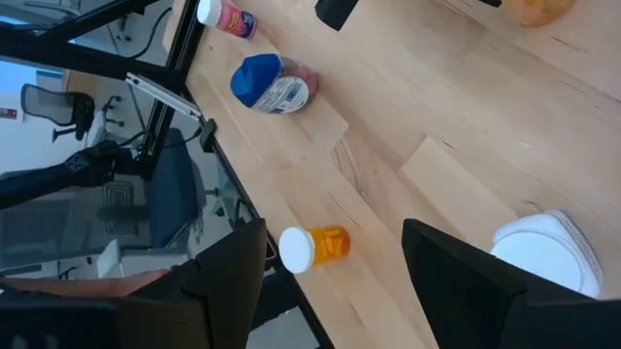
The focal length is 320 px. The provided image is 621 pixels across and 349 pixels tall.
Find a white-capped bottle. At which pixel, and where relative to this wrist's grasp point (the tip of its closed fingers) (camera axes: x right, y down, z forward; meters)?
[545, 249], offset (0.113, 0.019, 0.053)

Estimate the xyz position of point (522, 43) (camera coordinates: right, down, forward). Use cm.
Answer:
(16.1, -10.1, 23.4)

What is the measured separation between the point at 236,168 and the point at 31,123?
3.845 metres

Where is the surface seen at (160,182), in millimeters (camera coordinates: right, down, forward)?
(-739, 29, 1571)

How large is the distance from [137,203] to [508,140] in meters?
1.898

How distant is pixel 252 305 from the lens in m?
0.088

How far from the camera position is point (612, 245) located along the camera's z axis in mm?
198

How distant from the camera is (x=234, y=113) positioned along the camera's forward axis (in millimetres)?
518

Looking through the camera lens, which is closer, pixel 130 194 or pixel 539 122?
pixel 539 122

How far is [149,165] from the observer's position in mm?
770

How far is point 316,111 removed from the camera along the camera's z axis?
0.385 metres

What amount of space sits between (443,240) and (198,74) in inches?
24.73

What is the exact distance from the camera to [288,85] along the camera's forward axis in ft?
1.143

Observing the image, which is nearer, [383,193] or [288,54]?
[383,193]

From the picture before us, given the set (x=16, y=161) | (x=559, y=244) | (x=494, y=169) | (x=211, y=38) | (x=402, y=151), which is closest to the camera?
(x=559, y=244)

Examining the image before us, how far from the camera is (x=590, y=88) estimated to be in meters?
0.206

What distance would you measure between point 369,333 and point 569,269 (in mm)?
213

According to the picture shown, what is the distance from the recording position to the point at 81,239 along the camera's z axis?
1704mm
